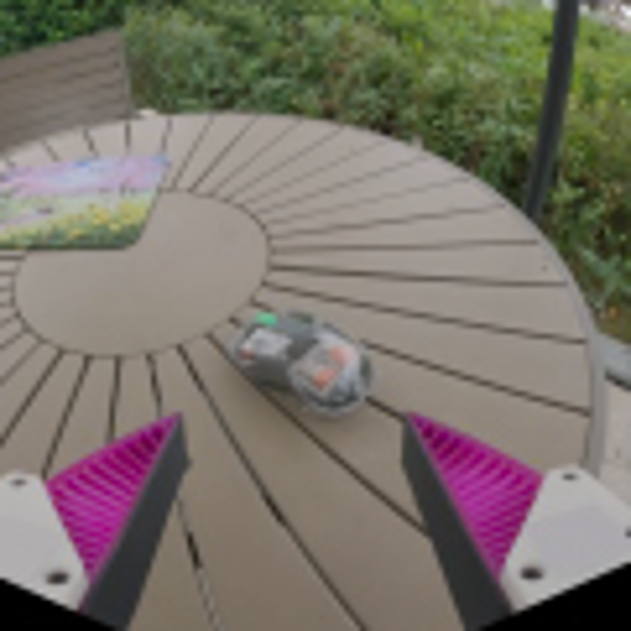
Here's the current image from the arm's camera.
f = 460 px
- What depth would a depth sensor at the camera report for the surface at x=305, y=544?
[A] 15.8cm
[B] 22.8cm
[C] 10.9cm
[D] 7.6cm
- B
- What margin of depth does the surface at x=310, y=101 have over the surface at x=305, y=221?
[A] 93.5cm
[B] 160.3cm
- B
- Please report the distance between the lens and the surface at x=23, y=39.
[A] 244.3cm
[B] 351.3cm
- A
- Next, the distance between the surface at x=305, y=544 and the surface at x=13, y=216.
[A] 47.9cm
[B] 23.1cm
- A
- Please determine whether the surface at x=13, y=216 is closer to the camera than the surface at x=232, y=466.
[A] No
[B] Yes
- A
- Measure the surface at x=310, y=101 to the surface at x=305, y=221, straight line.
[A] 63.4cm
[B] 90.8cm
[C] 186.1cm
[D] 130.0cm
- C
- Depth reading at the surface at x=372, y=461?
[A] 27.0cm
[B] 49.1cm
[C] 89.5cm
- A
- how far is the surface at x=232, y=466 from the surface at x=23, y=39 in real life
[A] 185.7cm
[B] 373.4cm
[C] 750.7cm
- B
